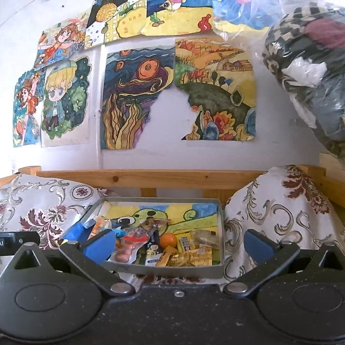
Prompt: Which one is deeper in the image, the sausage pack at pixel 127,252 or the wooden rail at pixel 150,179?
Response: The wooden rail

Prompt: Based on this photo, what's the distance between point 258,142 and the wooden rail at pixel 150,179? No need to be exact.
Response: 37 cm

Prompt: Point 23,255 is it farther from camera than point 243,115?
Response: Nope

